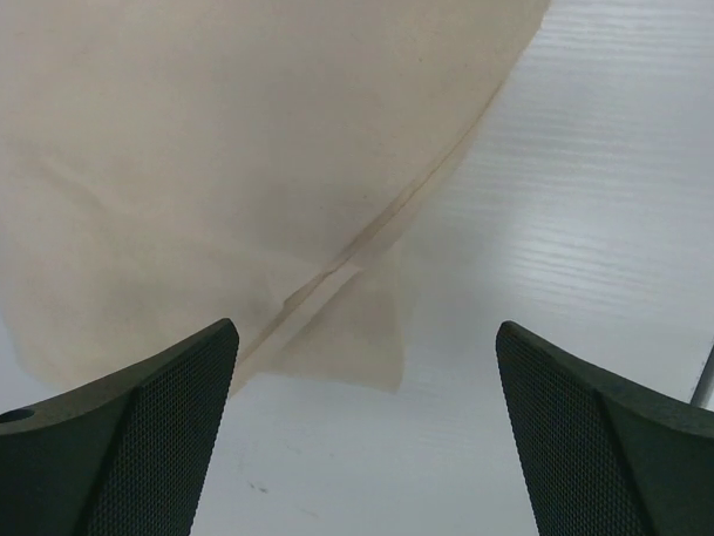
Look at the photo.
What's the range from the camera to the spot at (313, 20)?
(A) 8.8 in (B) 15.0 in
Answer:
(A)
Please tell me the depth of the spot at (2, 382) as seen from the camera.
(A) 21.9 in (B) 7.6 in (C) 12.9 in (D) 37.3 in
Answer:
(C)
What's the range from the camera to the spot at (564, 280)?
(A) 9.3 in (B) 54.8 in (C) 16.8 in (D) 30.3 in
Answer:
(A)
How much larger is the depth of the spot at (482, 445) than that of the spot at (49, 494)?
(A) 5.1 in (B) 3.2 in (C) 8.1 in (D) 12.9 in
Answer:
(C)
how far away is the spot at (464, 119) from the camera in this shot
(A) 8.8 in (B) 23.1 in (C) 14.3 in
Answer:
(A)
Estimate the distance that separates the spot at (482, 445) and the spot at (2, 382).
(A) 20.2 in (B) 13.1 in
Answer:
(B)
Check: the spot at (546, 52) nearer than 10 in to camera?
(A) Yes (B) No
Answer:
(A)
